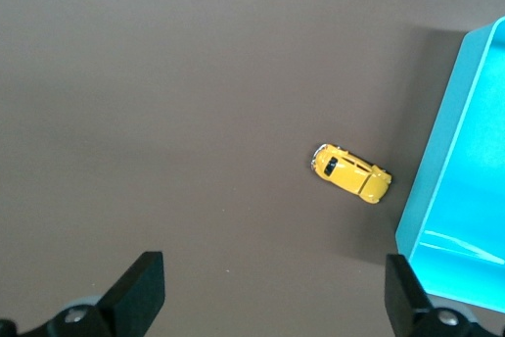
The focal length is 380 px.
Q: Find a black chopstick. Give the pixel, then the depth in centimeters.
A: Black chopstick not visible.
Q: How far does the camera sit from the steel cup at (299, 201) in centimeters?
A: Not in view.
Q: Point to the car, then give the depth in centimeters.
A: (351, 172), 49.2cm
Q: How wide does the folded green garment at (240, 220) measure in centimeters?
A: Not in frame.
